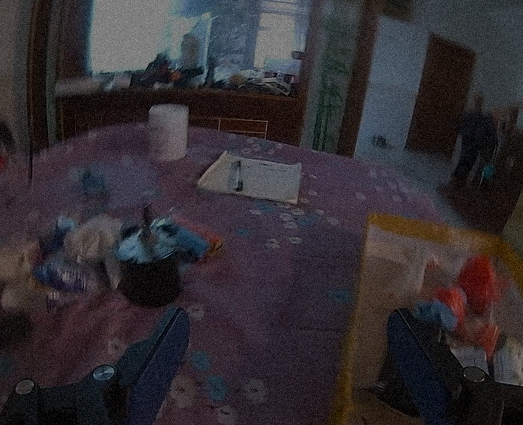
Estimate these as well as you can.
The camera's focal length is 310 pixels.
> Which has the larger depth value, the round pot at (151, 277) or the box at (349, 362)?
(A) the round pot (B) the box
A
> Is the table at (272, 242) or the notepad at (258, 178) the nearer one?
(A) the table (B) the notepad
A
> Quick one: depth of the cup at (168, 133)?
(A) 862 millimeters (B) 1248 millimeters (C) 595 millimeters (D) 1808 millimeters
C
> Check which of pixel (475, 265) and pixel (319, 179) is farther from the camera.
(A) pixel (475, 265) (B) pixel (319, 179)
B
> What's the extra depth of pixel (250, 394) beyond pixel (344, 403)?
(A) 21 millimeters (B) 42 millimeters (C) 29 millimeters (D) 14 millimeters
B
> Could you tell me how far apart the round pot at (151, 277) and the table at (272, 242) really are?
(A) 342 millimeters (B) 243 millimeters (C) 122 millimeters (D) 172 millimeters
D
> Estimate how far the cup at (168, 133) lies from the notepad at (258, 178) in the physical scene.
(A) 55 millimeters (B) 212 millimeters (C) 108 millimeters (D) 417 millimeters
B
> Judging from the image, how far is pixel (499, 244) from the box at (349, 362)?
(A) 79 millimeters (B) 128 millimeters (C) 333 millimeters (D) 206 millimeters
C
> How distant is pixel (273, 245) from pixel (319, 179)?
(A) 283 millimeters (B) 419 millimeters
A
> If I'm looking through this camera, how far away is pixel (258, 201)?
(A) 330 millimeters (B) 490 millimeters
B
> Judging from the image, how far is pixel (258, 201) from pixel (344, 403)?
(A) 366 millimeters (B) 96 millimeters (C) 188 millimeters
A
